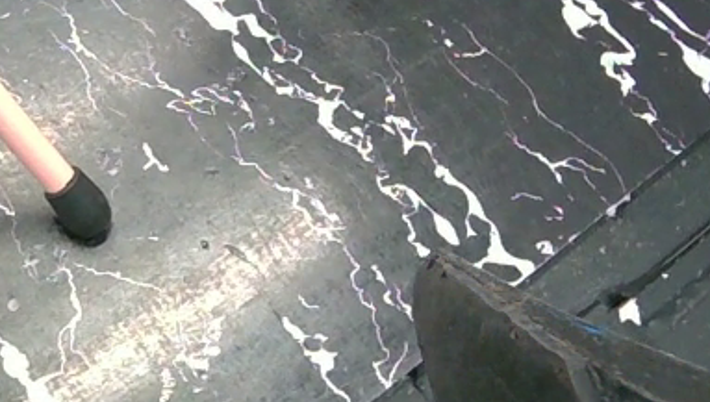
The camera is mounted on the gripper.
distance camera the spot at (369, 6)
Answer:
About 39.4 centimeters
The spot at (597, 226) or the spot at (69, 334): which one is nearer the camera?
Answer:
The spot at (69, 334)
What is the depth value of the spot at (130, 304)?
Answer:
About 30.7 centimeters
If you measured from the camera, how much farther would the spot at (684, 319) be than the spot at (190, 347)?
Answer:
About 6.3 centimeters
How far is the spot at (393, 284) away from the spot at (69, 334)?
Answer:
About 13.2 centimeters
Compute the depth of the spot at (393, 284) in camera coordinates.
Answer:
About 33.8 centimeters
